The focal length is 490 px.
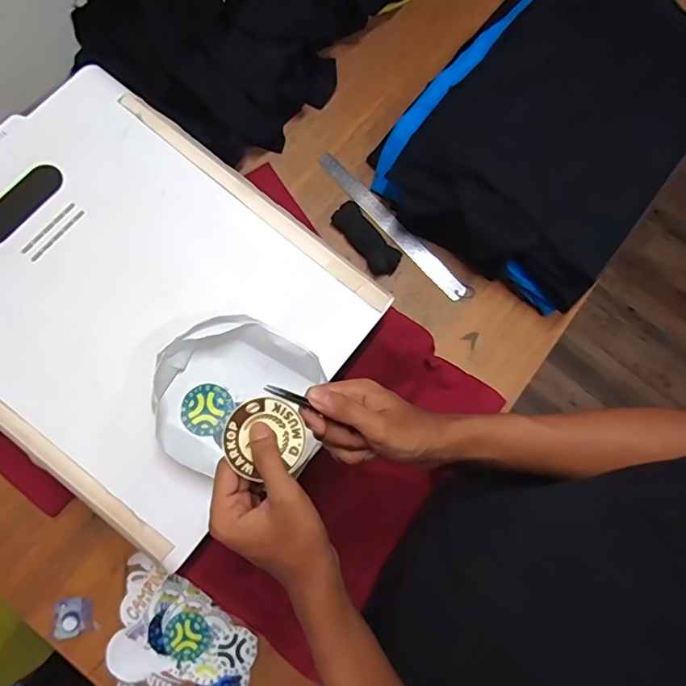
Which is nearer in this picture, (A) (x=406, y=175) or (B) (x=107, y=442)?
(B) (x=107, y=442)

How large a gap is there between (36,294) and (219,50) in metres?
0.442

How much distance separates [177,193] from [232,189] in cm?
6.5

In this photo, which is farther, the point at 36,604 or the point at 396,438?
the point at 36,604

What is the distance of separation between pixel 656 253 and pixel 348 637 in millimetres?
1771

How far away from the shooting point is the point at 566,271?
2.272 feet

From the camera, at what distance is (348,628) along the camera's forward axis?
366 mm

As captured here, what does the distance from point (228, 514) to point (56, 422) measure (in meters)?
0.279

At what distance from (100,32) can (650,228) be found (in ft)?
5.613

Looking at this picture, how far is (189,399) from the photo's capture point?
55.5 cm

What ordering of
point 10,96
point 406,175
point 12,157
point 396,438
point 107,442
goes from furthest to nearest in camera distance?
point 10,96
point 406,175
point 12,157
point 107,442
point 396,438

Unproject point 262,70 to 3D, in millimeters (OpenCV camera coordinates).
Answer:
(-120, -408, 737)

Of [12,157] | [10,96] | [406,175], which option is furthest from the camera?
[10,96]

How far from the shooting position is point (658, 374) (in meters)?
1.597

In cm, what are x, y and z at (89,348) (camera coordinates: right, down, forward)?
(-28.7, 0.6, 55.6)

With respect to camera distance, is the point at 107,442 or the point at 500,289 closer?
the point at 107,442

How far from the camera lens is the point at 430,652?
64.1cm

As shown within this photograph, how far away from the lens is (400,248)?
2.607 ft

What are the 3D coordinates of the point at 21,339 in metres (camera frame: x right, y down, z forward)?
(-0.362, -0.004, 0.553)

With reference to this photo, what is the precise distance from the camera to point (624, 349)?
1604 millimetres

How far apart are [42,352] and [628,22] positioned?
40.72 inches

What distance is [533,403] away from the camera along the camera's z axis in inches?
61.30

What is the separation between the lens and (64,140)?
60.3cm
